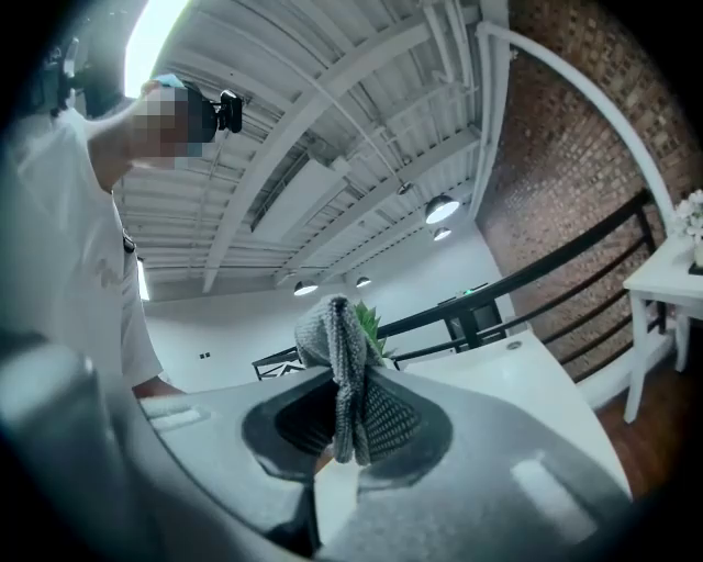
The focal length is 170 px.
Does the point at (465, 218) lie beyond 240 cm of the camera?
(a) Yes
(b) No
(a) Yes
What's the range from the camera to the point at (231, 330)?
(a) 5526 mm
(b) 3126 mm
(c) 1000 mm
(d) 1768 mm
(b) 3126 mm
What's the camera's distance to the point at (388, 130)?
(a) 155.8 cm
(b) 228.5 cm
(a) 155.8 cm
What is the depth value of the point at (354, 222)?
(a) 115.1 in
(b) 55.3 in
(a) 115.1 in
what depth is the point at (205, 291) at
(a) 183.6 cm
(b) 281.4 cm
(b) 281.4 cm
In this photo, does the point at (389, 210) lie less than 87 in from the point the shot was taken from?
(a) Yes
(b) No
(b) No
